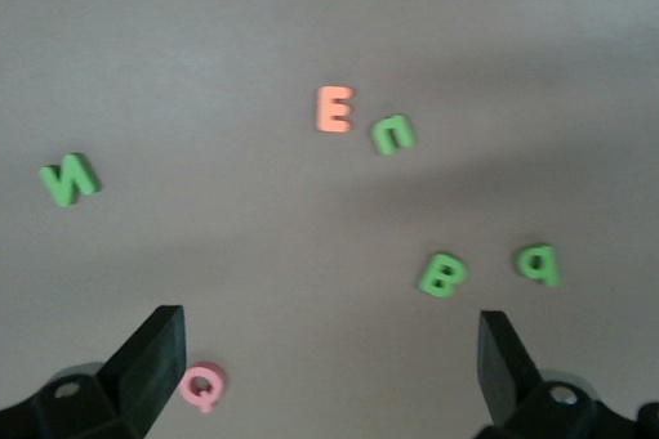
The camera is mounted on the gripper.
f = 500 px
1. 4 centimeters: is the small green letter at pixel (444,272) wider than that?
nope
